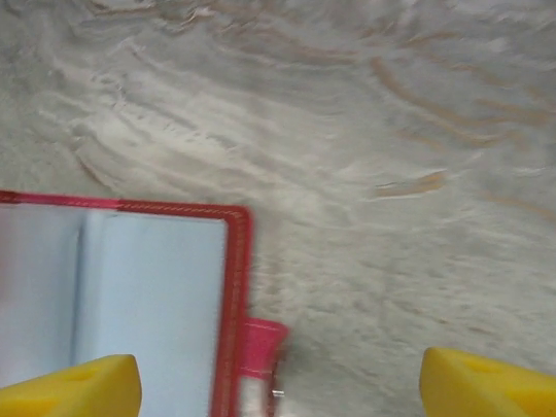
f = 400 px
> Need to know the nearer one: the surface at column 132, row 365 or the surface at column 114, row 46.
The surface at column 132, row 365.
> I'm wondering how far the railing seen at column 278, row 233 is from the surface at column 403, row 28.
Can't see any railing.
